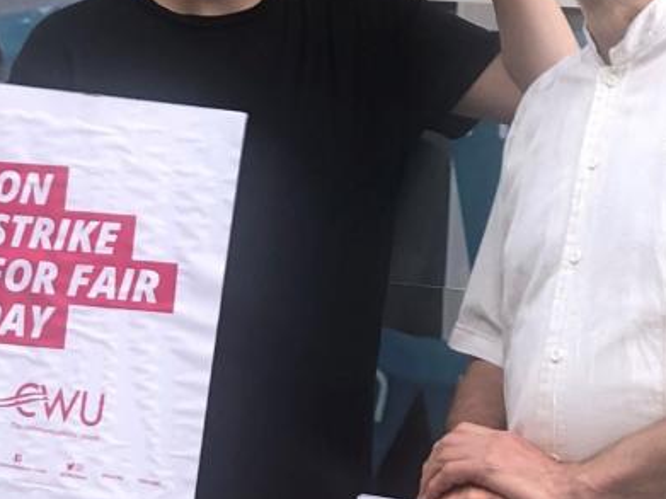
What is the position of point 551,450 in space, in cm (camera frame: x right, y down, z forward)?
(28, 26, 196)

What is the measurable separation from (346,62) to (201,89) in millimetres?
235

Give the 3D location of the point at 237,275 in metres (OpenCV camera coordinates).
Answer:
(-0.15, 0.04, 2.32)

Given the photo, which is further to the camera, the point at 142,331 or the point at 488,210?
the point at 488,210

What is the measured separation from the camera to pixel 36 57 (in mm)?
2457

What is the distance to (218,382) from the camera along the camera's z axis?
229 cm

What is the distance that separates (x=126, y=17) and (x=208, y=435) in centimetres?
69

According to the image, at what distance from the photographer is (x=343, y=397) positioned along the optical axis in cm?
234

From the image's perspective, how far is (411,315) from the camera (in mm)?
2595

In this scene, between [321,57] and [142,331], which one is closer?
[142,331]

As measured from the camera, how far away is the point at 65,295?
200 centimetres

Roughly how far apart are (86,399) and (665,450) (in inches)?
29.1

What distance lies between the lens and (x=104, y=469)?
1961 mm

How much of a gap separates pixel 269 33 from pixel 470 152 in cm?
43

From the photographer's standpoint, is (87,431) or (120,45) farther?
(120,45)

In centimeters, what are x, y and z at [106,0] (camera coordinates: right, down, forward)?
(-38, -41, 245)

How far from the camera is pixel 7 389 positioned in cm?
199

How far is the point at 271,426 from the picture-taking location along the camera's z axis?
231cm

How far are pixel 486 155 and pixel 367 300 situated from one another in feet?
1.25

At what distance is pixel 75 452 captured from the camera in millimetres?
1969

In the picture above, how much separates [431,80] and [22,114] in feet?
2.24
